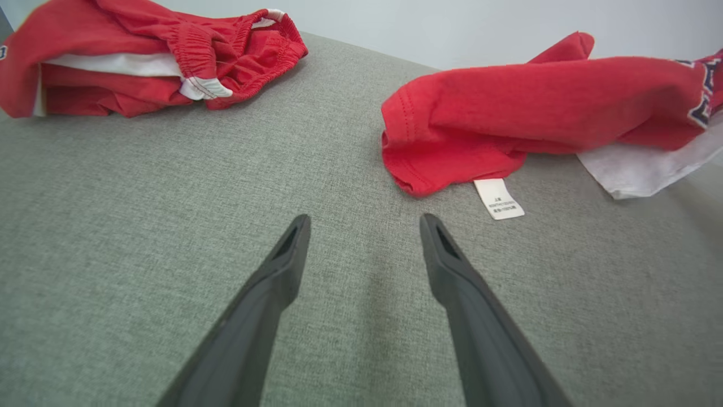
The distance between the lens and the spot at pixel column 447, row 255 is 8.2 cm.
The spot at pixel column 426, row 156 lies at a distance from the spot at pixel column 197, row 176 of about 14.0 cm.
Straight-line distance, the spot at pixel column 635, row 89 to the spot at pixel column 635, row 121: 3.6 cm.
Out of the spot at pixel column 197, row 176 and the spot at pixel column 635, row 121, closest to the camera is the spot at pixel column 197, row 176.
Between the spot at pixel column 426, row 156 and the spot at pixel column 560, row 326, the one that lies farther from the camera is the spot at pixel column 426, row 156.
Measured in 3D, the distance from the spot at pixel column 560, row 326 to the spot at pixel column 447, row 255 is 11.1 cm.
From where the picture was taken, the spot at pixel column 452, row 223 is about 16.7 cm away.
